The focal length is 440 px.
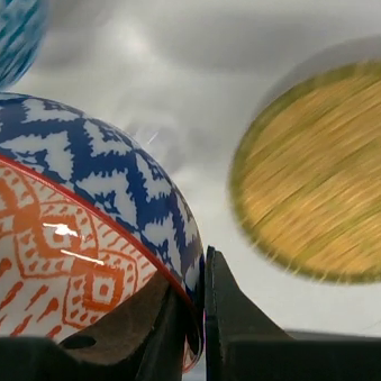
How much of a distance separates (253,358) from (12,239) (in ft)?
0.513

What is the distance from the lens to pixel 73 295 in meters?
0.174

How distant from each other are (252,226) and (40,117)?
23.3cm

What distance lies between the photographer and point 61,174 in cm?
9.3

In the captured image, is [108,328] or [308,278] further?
[308,278]

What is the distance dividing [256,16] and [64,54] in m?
0.122

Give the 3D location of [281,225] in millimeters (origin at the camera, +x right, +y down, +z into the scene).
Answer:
(67, 26, 322)

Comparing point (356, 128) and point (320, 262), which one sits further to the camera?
point (320, 262)

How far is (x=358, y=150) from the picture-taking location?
284mm

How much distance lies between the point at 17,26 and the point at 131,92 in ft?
0.277

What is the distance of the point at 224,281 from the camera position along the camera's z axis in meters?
0.110

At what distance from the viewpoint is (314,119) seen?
271 mm

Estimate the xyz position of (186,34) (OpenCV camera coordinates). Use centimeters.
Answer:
(-0.2, -9.3, 26.6)

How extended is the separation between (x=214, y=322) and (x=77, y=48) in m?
0.238

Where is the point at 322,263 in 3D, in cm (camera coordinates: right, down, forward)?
(10.2, 5.7, 33.5)

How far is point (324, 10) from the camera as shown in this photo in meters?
0.247

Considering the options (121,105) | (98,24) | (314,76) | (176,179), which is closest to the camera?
(314,76)

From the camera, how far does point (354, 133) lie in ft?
0.907

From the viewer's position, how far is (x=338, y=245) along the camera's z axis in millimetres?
328

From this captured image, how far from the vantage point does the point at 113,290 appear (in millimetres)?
172

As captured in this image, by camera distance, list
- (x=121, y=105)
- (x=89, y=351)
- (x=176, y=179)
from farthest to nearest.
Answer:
(x=176, y=179), (x=121, y=105), (x=89, y=351)

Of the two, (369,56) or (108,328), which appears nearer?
(108,328)

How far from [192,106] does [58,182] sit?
0.210m
